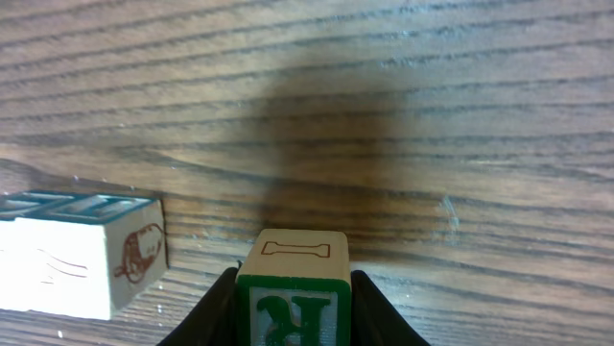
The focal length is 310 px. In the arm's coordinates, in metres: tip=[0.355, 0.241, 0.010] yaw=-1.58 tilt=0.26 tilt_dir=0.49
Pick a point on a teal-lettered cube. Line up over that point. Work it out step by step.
Teal-lettered cube: pixel (293, 278)
Going straight down, the gripper lands at: (303, 286)
Offset right in the image ≈ -0.001 m
Offset up in the image ≈ 0.012 m
Image right, in the arm's axes = (cos(yaw), sin(yaw)) = (cos(-1.58), sin(-1.58)) = (-0.009, -1.000)
Image up, in the arm's axes = (-sin(yaw), cos(yaw)) = (1.000, -0.009)
Move = offset right × image right + offset up × image up = -0.001 × (-0.009, -1.000) + 0.012 × (1.000, -0.009) = (0.012, 0.001) m
Goal = tip + move = (0.355, 0.241) + (0.012, 0.001) = (0.367, 0.242) m
Distance to move = √(0.012² + 0.001²) = 0.012 m
Lined up already (within 0.02 m)? 0.012 < 0.02, so yes
